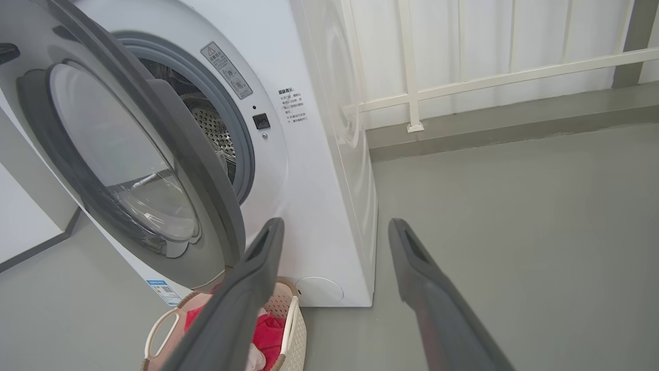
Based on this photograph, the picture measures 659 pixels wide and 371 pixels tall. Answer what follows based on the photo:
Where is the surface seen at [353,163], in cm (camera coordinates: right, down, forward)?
(4.8, -4.2, 51.3)

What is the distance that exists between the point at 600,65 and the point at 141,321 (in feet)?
5.465

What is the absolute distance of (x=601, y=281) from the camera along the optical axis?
46.7 cm

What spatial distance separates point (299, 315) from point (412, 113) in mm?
854

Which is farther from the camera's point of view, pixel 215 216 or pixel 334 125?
pixel 334 125

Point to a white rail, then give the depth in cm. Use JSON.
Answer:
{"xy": [494, 83], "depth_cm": 94.2}

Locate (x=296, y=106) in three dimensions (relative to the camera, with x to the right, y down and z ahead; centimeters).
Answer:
(-4.3, -10.3, 33.8)

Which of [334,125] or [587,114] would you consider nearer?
[334,125]

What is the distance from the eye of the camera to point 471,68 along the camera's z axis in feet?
3.149

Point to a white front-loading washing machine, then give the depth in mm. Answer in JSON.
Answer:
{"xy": [317, 167], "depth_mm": 382}

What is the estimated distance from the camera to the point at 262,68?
0.321 meters

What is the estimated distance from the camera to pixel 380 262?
650 millimetres

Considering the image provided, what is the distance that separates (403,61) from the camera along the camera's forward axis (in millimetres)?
970

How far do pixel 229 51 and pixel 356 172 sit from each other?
1.004 ft

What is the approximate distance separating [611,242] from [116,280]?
1.399 meters

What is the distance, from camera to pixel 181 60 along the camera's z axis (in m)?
0.347

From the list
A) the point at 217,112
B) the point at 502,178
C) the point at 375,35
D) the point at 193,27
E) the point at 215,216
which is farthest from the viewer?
the point at 375,35

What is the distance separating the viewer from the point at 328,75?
1.277ft

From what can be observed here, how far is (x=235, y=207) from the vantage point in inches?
11.09
